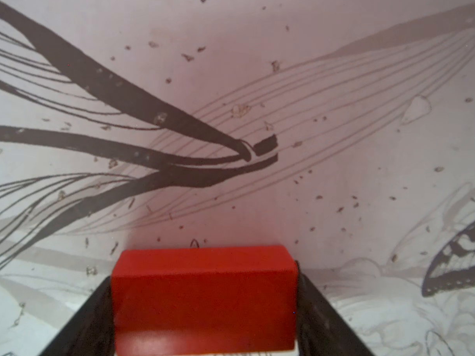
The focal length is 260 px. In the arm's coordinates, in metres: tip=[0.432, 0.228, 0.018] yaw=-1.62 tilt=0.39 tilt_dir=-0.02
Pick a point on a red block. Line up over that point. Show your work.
Red block: pixel (204, 301)
Going straight down, the gripper lands at: (206, 292)
Error right in the image ≈ -0.001 m
Error up in the image ≈ 0.003 m
Image right, in the arm's axes = (cos(yaw), sin(yaw)) = (cos(-1.62), sin(-1.62)) = (-0.049, -0.999)
Image up, in the arm's axes = (-sin(yaw), cos(yaw)) = (0.999, -0.049)
Move = error right × image right + error up × image up = -0.001 × (-0.049, -0.999) + 0.003 × (0.999, -0.049) = (0.003, 0.001) m
New position = tip + move = (0.432, 0.228) + (0.003, 0.001) = (0.435, 0.229) m
Length of the move = √(0.003² + 0.001²) = 0.003 m
Lined up before moving (within 0.02 m)? 0.003 < 0.02, so yes
